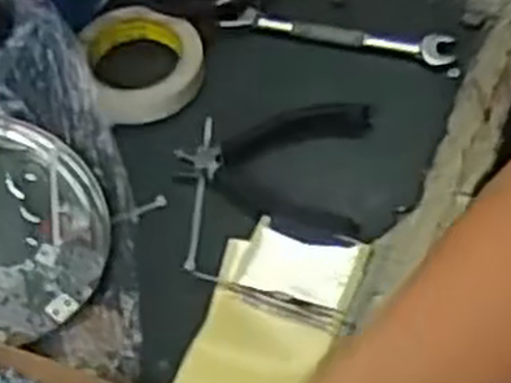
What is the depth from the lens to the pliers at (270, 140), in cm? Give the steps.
Edges: (179, 179), (370, 108)
True size parallel to the image plane: about 15.7 cm
Size in pixels = sqrt((370 - 179)^2 + (179 - 108)^2) = 204 px
Focal length: about 960 px
Depth = focal length * true size / size in pixels = 960 * 15.7 / 204 = 73.9 cm
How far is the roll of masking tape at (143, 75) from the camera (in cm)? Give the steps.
Edges: (86, 60), (204, 60)
True size parallel to the image plane: about 9.6 cm
Size in pixels = 204 - 86 = 118 px
Depth = focal length * true size / size in pixels = 960 * 9.6 / 118 = 78.1 cm
